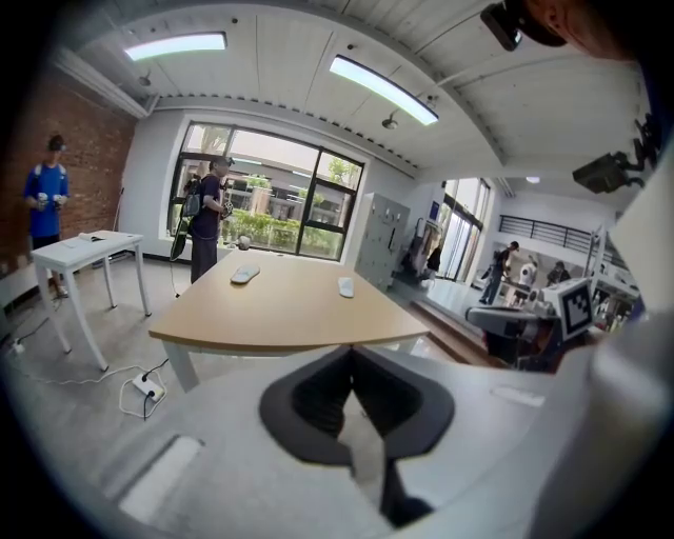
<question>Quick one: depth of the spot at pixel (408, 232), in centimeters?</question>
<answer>327.9 centimeters</answer>
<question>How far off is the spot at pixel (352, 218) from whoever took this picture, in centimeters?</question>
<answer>302.3 centimeters</answer>
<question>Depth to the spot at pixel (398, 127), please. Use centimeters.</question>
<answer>182.8 centimeters</answer>
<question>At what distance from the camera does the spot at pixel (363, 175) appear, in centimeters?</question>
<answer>281.5 centimeters</answer>
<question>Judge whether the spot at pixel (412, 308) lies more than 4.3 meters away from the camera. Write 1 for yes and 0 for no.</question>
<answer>0</answer>
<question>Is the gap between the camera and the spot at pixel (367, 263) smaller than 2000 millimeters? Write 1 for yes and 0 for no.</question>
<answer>0</answer>
